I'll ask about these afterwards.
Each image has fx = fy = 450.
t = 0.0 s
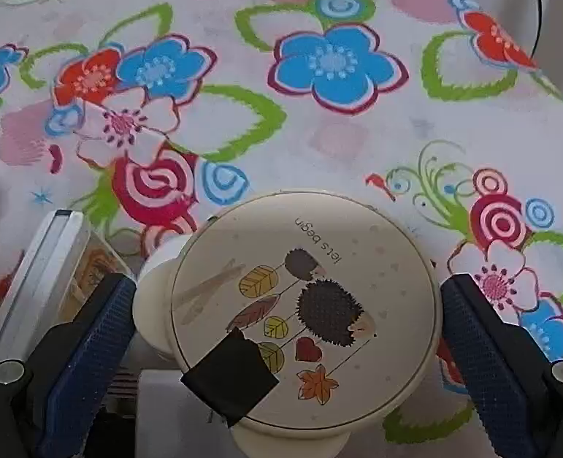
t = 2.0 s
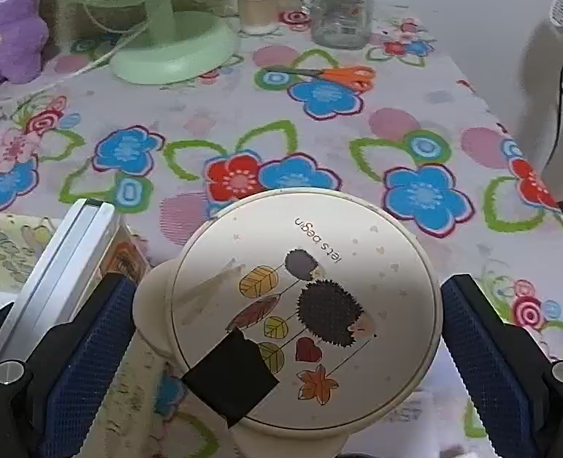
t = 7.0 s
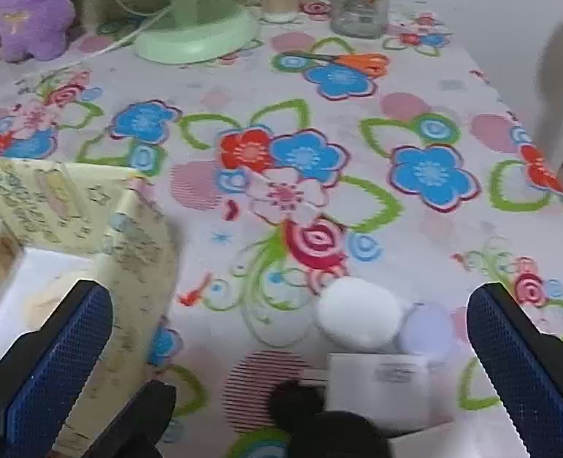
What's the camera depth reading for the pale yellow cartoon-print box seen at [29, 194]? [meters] Maybe 0.274 m.
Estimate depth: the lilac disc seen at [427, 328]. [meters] Roughly 0.273 m.
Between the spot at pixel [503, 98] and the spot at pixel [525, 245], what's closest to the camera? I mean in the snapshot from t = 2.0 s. The spot at pixel [525, 245].
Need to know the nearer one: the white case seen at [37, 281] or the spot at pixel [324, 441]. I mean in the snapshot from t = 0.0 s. I'd say the spot at pixel [324, 441].
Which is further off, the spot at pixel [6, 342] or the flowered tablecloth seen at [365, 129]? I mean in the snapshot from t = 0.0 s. It would be the flowered tablecloth seen at [365, 129].
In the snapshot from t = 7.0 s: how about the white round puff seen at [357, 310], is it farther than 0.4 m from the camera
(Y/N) N
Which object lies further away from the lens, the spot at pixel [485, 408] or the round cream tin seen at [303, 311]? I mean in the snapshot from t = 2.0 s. That would be the round cream tin seen at [303, 311].
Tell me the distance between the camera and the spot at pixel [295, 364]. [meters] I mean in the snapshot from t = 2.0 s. I'd say 0.107 m.
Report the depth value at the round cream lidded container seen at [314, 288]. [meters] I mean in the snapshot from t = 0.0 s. Looks like 0.119 m.
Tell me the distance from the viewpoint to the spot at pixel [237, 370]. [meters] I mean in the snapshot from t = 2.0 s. I'd estimate 0.106 m.
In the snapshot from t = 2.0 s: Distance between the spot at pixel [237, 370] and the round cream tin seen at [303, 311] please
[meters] 0.023 m
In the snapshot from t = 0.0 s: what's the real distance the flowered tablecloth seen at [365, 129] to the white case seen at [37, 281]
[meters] Best guess: 0.169 m.
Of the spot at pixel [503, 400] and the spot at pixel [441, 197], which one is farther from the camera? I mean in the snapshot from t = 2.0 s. The spot at pixel [441, 197] lies farther out.
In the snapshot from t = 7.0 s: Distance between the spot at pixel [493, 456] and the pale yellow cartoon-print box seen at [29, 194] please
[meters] Around 0.340 m, point to point.
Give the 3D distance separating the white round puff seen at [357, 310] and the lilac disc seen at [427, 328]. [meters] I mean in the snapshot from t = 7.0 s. Approximately 0.047 m.
